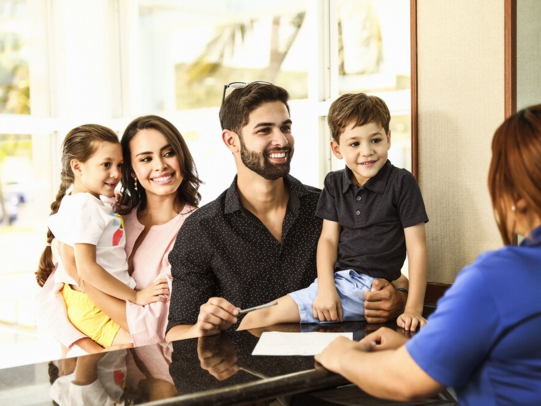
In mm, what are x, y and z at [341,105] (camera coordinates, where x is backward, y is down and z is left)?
(-2048, -322, -234)

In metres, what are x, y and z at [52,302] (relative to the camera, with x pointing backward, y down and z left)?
(-2.69, 0.43, 0.94)

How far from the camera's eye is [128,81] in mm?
4627

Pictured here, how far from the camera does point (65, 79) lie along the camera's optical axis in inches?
177

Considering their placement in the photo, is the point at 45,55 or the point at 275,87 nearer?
the point at 275,87

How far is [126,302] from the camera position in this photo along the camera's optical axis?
255 centimetres

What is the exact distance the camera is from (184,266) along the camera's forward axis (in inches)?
85.4

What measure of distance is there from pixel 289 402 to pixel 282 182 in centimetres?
96

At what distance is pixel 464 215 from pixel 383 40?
1.31 m

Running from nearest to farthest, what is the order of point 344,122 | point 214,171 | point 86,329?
point 344,122, point 86,329, point 214,171

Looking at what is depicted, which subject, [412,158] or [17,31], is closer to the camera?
[412,158]

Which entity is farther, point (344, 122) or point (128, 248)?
point (128, 248)

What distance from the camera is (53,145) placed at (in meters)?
4.49

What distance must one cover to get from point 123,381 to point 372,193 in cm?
103

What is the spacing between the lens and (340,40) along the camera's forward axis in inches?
128

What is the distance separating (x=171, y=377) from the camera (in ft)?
4.53

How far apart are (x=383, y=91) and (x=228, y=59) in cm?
143

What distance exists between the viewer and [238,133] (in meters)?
2.31

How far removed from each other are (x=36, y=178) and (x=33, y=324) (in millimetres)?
1050

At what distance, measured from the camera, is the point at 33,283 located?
453cm

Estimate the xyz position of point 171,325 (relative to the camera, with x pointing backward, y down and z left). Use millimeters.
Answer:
(-2143, 420, 339)

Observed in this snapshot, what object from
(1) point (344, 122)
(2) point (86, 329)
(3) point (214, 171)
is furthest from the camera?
(3) point (214, 171)

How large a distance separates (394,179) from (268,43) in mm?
2049
